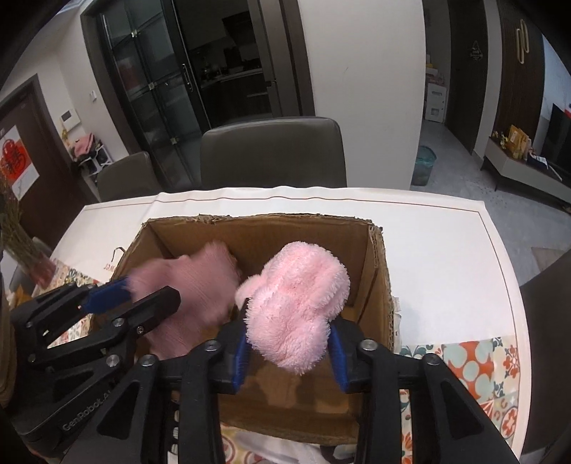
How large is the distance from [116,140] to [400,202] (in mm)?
2103

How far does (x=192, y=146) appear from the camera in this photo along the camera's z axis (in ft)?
4.801

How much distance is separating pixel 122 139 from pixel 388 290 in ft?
6.815

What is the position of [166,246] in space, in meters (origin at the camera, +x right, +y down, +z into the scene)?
(-0.145, 0.001, 0.233)

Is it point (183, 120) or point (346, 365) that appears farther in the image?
point (183, 120)

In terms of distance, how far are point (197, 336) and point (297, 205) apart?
11.86 inches

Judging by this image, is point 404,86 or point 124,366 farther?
point 404,86

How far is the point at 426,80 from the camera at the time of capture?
197.3cm

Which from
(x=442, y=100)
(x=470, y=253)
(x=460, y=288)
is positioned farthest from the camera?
(x=442, y=100)

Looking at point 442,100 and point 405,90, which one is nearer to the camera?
point 405,90

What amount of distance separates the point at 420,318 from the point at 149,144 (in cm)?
207.2

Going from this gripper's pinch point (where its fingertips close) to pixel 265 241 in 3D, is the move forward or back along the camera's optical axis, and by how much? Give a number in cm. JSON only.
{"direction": "forward", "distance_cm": 6.5}

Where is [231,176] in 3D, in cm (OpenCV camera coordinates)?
(-14.6, -17.6, 52.4)

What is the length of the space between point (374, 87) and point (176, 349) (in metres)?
1.220

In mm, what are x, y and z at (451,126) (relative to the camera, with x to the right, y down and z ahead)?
(2214, -1622, 2052)

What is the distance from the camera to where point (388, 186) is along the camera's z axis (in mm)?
1284

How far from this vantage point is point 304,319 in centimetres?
9.6

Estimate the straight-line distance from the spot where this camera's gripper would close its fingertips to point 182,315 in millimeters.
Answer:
93

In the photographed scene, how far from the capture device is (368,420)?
45 mm

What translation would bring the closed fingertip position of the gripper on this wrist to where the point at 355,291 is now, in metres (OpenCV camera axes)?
(0.071, 0.012, 0.098)

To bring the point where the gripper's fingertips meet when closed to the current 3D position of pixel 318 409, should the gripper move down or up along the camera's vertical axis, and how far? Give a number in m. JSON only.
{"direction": "down", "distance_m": 0.136}

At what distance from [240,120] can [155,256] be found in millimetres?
3242

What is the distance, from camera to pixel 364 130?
1.034m

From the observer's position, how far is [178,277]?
167 millimetres

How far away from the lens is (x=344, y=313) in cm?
25.2

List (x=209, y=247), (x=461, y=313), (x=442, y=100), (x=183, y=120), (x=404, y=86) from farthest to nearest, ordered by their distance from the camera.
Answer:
(x=442, y=100), (x=183, y=120), (x=404, y=86), (x=461, y=313), (x=209, y=247)

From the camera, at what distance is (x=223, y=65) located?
2.498m
